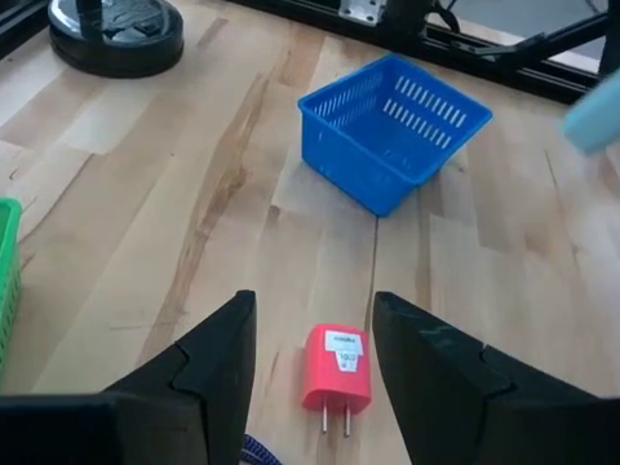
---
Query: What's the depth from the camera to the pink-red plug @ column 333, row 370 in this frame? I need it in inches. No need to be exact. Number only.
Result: 8
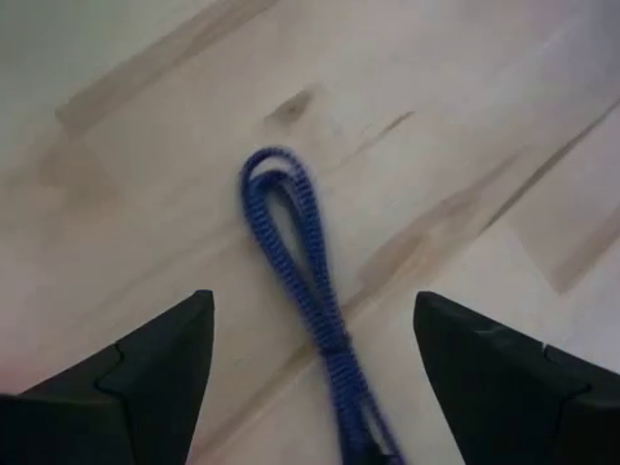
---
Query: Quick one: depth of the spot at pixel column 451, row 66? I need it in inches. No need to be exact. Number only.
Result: 7
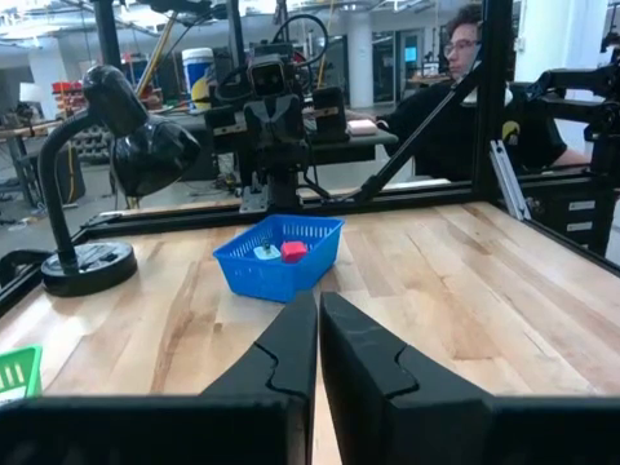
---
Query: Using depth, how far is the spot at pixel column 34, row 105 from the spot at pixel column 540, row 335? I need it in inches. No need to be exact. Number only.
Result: 161
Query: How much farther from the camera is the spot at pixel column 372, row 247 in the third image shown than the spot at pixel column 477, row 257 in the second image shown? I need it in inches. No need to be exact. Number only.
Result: 18
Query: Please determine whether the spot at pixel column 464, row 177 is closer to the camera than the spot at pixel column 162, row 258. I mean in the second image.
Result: Nope.
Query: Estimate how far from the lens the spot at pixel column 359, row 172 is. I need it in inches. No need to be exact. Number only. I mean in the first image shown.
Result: 13
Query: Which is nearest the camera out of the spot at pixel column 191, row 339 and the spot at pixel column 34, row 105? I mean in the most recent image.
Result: spot at pixel column 191, row 339
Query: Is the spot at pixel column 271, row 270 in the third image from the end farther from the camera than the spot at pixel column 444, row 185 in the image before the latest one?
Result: Yep.
